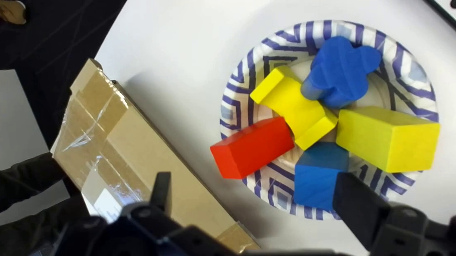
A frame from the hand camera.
For my lab report, what is the width of the blue lobed block near <340, 72>? [cm]
Answer: around 3.7cm
depth check: the red block near <254, 148> vs the cardboard box, which is farther
Answer: the cardboard box
What distance separates the blue lobed block near <340, 72> from the blue-and-white patterned bowl near <234, 111>? [cm]
Answer: around 8.5cm
Depth of the blue-and-white patterned bowl from the viewer? [cm]
Answer: around 24.8cm
